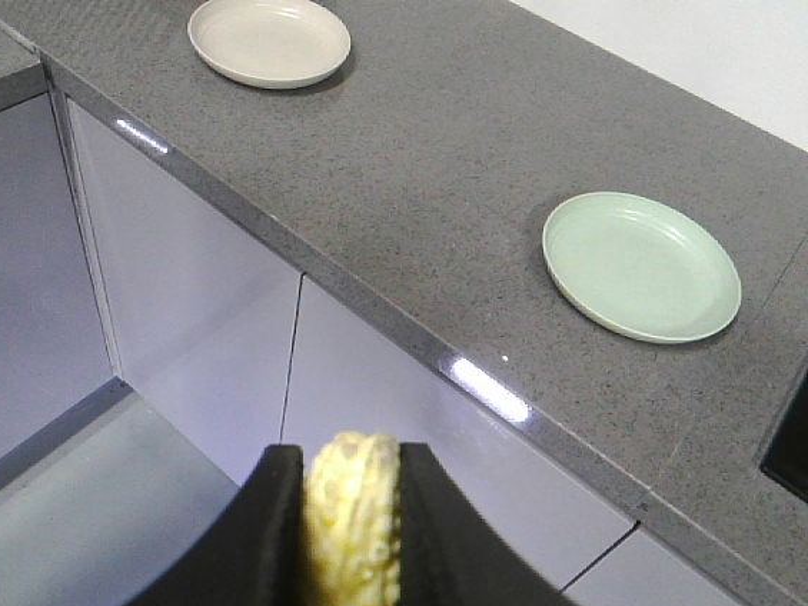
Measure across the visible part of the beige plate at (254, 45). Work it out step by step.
True span ≈ 18.7 cm
Edges: (192, 45), (351, 45)
Apparent span = 351 − 192 = 159 px
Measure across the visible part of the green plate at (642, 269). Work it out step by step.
True span ≈ 19.7 cm
Edges: (545, 221), (735, 316)
Apparent span = √((735 − 545)² + (316 − 221)²) = 212 px
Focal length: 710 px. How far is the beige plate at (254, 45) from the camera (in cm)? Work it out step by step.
Distance from the camera = focal length × true span ÷ apparent span = 710 × 18.7 ÷ 159 = 83.5 cm
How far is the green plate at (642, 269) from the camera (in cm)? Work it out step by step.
Distance from the camera = focal length × true span ÷ apparent span = 710 × 19.7 ÷ 212 = 66.0 cm
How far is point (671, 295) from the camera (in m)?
0.705
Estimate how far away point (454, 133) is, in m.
0.823
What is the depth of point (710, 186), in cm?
83.3
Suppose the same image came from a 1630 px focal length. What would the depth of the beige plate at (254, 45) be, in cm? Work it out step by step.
Distance from the camera = focal length × true span ÷ apparent span = 1630 × 18.7 ÷ 159 = 191.7 cm
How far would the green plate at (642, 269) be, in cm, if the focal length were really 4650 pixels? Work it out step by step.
Distance from the camera = focal length × true span ÷ apparent span = 4650 × 19.7 ÷ 212 = 432.1 cm
